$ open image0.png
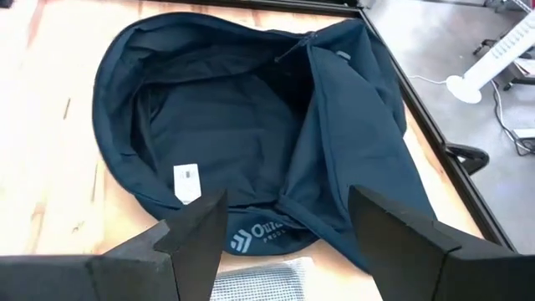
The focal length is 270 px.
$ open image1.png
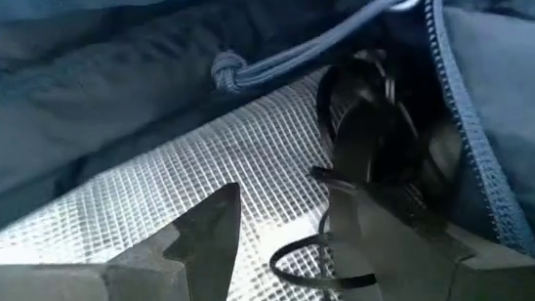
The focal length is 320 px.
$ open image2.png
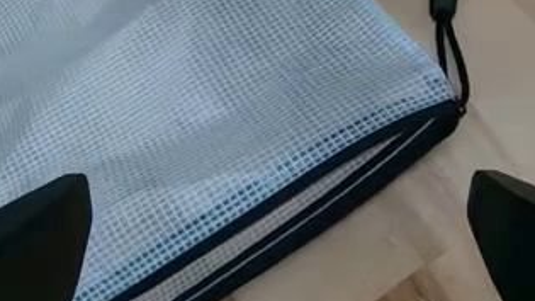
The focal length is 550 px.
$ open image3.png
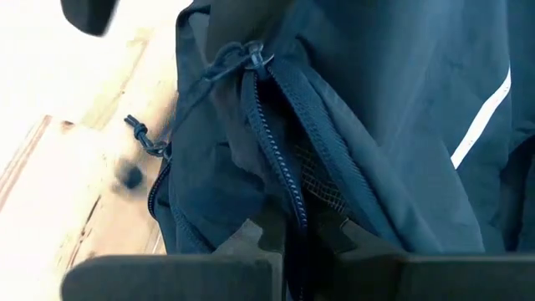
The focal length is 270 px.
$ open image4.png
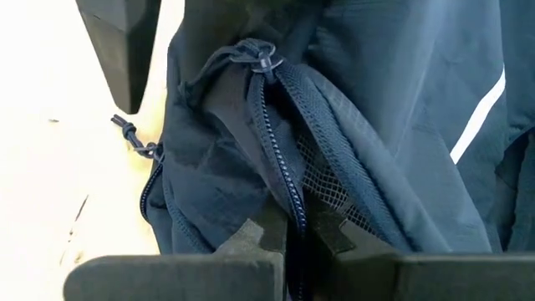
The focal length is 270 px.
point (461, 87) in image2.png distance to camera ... 24.1 cm
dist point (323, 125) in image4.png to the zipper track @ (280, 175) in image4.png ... 2.1 cm
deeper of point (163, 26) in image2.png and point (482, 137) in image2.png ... point (163, 26) in image2.png
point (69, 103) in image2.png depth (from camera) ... 28.0 cm
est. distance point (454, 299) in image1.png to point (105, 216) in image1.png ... 16.4 cm
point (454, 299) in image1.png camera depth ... 5.9 cm
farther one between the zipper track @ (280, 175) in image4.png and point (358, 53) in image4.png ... point (358, 53) in image4.png
